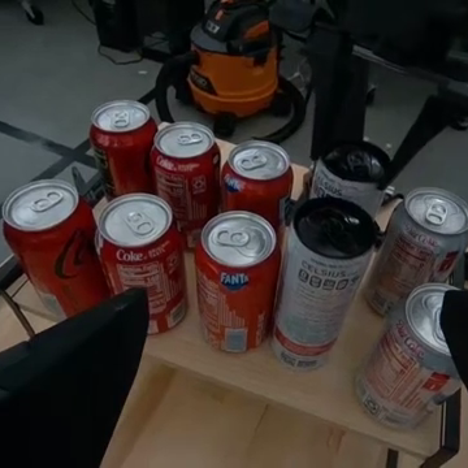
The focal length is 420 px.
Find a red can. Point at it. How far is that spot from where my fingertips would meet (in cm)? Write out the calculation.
Where the fingertips would meet: pixel (300, 311), depth ≈ 11.0 cm
Red can: pixel (142, 260), depth ≈ 30.5 cm
Forward = object depth - fingertip depth = 30.5 - 11.0 = 19.5 cm
Right of the fingertips ≈ -9.6 cm
Down from the fingertips ≈ -0.3 cm
Straight-line distance = √(forward² + right² + down²) = √(19.5² + (-9.6)² + (-0.3)²) = 21.7 cm
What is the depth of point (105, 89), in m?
2.470
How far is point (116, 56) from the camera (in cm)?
272.9
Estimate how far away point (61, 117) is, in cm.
225.0
